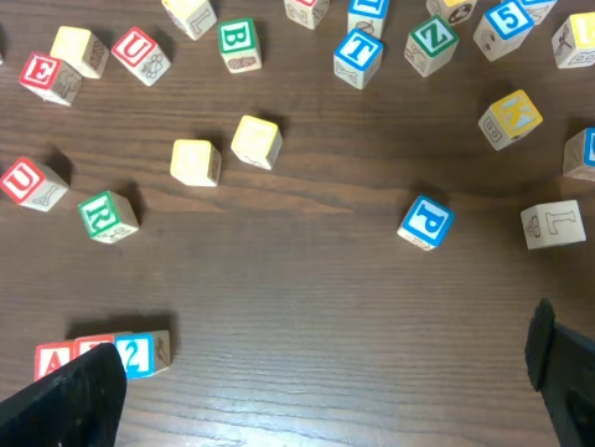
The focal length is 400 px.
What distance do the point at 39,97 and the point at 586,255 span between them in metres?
0.494

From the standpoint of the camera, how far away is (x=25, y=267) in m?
0.351

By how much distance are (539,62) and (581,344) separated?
0.344 meters

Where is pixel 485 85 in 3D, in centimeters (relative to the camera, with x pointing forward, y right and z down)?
(33.7, 16.2, -11.9)

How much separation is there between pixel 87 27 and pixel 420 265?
0.376 m

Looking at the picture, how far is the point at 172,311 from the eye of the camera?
1.086ft

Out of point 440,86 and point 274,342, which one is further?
point 440,86

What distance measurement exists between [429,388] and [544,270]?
0.424ft

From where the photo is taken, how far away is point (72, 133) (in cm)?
36.9

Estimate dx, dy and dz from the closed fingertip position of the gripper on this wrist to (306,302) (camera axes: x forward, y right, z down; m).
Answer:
(0.226, 0.003, 0.028)

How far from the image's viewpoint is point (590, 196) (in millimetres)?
312

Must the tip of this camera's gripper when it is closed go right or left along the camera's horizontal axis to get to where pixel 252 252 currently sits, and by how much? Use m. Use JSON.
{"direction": "left", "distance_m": 0.041}

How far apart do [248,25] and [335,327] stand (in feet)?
0.842

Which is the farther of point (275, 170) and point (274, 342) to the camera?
point (275, 170)

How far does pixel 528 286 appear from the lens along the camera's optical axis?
1.001ft

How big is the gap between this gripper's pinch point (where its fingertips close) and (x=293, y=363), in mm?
231

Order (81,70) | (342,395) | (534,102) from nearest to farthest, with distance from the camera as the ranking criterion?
(342,395)
(534,102)
(81,70)

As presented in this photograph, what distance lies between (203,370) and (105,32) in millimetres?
320

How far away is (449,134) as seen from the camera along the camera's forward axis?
333 millimetres

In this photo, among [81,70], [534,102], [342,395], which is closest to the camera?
[342,395]

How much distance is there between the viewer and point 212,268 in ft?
1.095

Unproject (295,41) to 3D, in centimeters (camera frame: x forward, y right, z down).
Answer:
(36.3, -0.1, -16.4)

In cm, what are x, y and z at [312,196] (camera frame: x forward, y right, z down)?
(33.5, 1.3, -2.2)

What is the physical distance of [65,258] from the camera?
13.74 inches

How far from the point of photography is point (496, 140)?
31.7 cm

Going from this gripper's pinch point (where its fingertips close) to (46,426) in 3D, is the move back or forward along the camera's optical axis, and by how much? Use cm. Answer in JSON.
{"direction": "back", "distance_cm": 2.5}

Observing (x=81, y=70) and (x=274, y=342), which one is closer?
(x=274, y=342)
